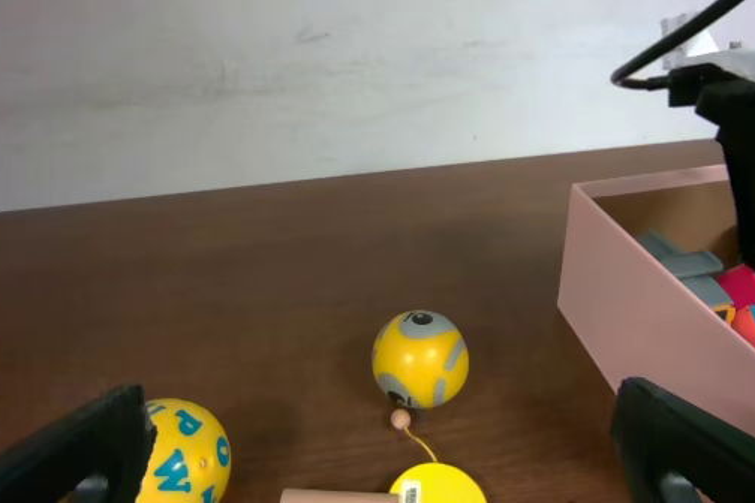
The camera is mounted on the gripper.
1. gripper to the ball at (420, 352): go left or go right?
Right for the ball at (420, 352).
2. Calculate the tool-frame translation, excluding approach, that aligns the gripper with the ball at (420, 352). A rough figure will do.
Shift 0.02 metres to the right and 0.11 metres down.
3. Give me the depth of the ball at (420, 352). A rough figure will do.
Its depth is about 0.27 metres.
